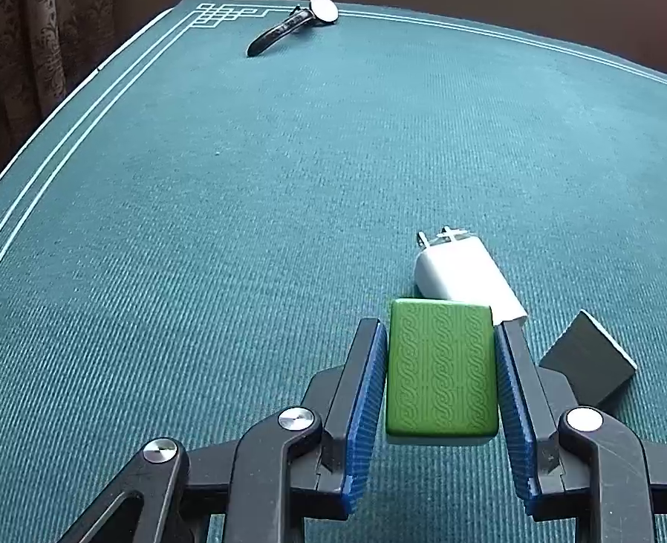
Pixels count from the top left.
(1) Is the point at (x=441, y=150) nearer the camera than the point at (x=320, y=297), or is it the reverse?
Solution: point at (x=320, y=297)
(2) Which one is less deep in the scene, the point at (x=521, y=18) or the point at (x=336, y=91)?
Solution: point at (x=336, y=91)
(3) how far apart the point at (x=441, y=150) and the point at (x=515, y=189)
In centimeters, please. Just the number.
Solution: 5.1
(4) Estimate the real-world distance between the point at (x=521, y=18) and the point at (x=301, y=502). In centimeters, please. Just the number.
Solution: 68.7
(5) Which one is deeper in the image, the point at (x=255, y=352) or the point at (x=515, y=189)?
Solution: point at (x=515, y=189)
